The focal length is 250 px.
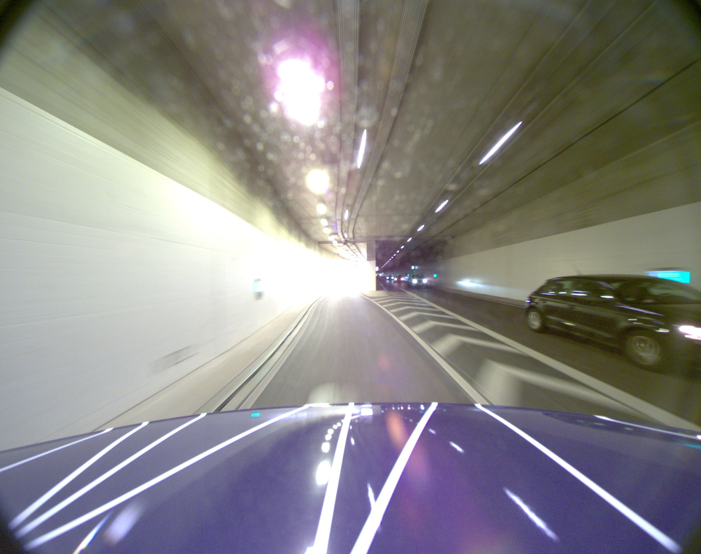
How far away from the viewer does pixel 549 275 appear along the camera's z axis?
34.8ft

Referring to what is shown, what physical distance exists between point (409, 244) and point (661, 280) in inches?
757

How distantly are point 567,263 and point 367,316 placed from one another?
824 cm

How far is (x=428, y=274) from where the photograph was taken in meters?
35.5

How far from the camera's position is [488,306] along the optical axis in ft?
44.0

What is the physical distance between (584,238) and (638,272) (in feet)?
7.33

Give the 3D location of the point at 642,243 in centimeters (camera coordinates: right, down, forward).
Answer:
(816, -101, 691)

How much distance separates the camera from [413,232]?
17698 millimetres

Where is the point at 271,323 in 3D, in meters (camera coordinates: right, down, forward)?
(-2.93, 1.58, 8.94)

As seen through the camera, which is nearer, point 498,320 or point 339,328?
point 339,328

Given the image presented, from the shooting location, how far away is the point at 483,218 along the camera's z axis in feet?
45.5

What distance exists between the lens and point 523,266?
12488mm

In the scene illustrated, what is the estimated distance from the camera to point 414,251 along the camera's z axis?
33514 mm

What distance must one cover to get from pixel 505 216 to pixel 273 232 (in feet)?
39.6

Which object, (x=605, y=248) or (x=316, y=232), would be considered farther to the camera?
(x=316, y=232)

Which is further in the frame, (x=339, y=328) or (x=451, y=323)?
(x=451, y=323)

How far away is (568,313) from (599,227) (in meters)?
5.48

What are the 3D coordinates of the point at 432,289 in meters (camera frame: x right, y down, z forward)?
(9.88, 1.15, 30.12)

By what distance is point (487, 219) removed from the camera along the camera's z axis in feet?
46.1

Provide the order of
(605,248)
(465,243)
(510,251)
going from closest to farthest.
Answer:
1. (605,248)
2. (510,251)
3. (465,243)

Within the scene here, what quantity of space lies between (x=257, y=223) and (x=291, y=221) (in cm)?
666

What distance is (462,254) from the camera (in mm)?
21502

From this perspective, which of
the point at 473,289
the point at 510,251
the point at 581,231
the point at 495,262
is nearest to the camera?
the point at 581,231
